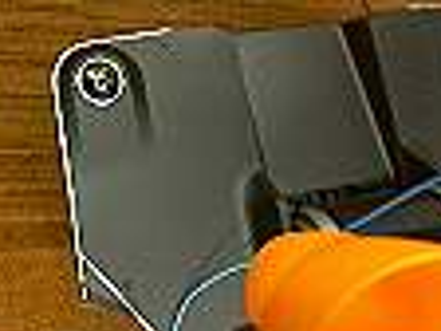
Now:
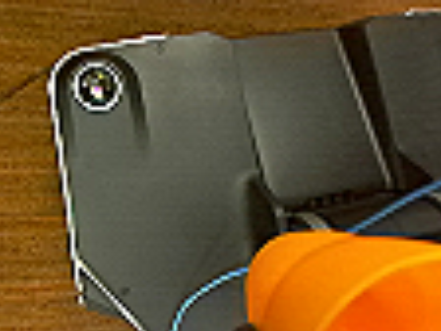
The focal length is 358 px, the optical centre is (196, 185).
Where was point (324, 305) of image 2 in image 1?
on the gripper
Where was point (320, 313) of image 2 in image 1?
on the gripper
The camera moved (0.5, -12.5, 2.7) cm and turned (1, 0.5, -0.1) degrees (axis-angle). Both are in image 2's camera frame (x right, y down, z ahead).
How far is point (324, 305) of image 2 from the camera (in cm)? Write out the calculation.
Same point in image 1: it moves with the camera, so can't triangulate
Depth ≈ 10.8 cm
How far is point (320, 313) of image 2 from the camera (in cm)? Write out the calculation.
Same point in image 1: it moves with the camera, so can't triangulate
Depth ≈ 10.7 cm
